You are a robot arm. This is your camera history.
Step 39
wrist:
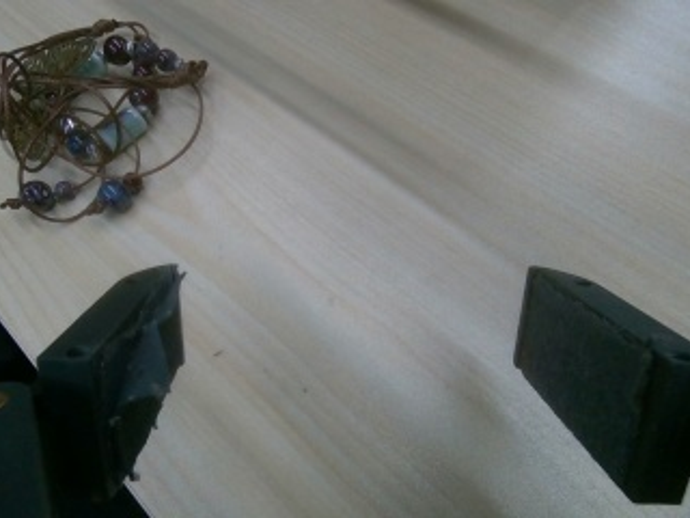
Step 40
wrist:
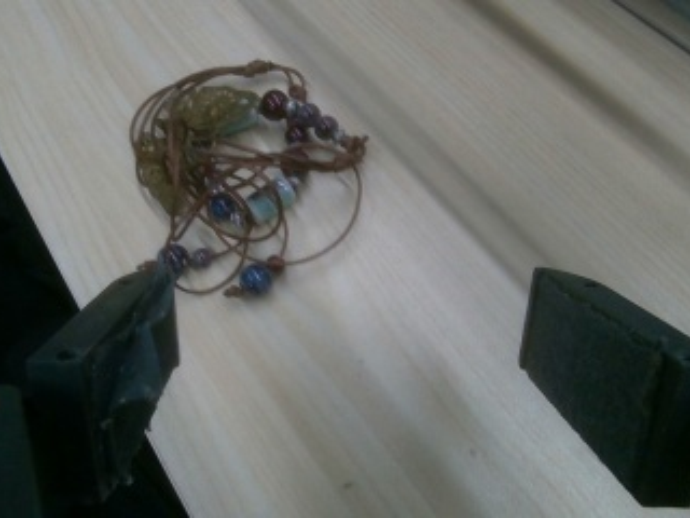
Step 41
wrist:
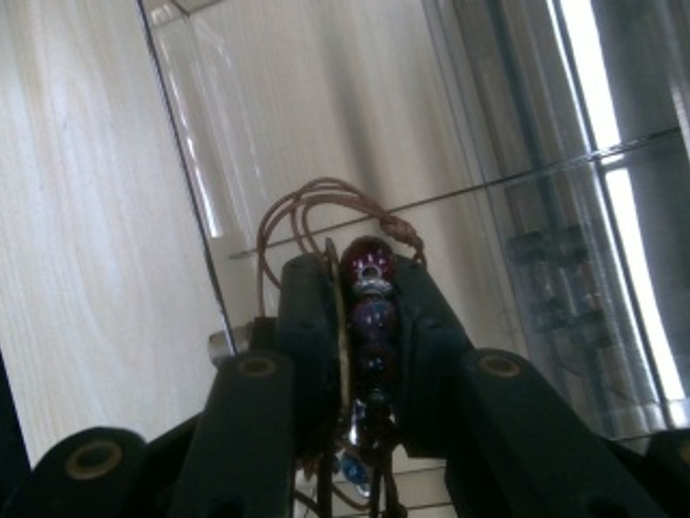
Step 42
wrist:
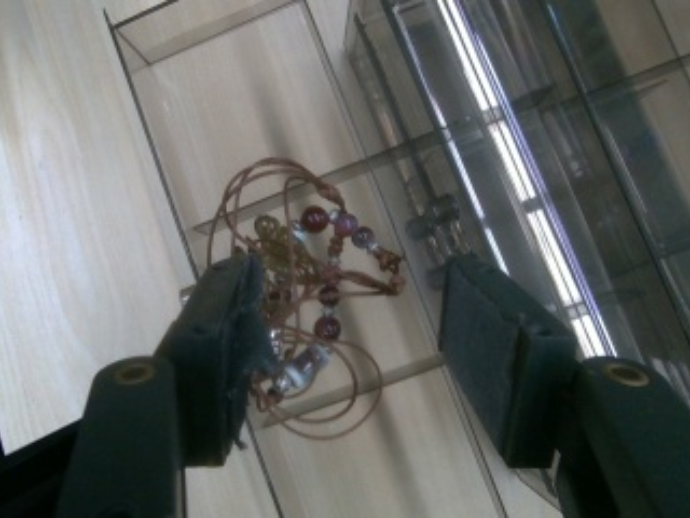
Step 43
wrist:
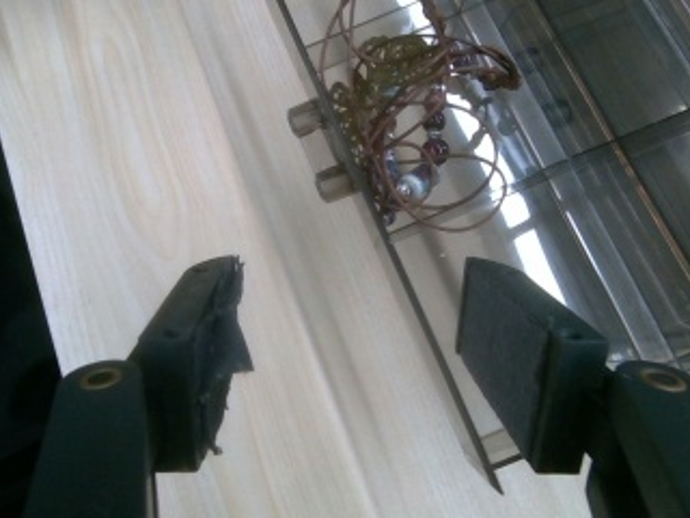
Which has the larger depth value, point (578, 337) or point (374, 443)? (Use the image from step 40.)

point (374, 443)

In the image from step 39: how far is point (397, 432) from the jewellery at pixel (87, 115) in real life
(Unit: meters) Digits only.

0.147

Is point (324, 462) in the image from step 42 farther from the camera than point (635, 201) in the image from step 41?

Yep.

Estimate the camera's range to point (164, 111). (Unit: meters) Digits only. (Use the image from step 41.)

0.195

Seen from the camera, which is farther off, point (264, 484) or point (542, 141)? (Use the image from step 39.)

point (542, 141)

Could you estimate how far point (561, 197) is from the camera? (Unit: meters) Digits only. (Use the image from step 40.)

0.157

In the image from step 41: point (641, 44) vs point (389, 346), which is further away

point (641, 44)

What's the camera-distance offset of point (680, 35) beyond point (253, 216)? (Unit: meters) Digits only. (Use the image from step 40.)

0.039

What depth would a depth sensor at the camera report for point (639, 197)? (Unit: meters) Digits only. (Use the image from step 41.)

0.192

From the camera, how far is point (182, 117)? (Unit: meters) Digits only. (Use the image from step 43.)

0.231

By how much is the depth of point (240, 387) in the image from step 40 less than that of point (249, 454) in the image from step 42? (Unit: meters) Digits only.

0.099

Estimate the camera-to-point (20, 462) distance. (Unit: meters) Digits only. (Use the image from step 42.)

0.057

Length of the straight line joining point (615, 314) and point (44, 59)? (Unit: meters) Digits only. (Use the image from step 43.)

0.315

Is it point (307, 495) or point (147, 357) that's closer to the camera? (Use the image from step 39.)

point (147, 357)

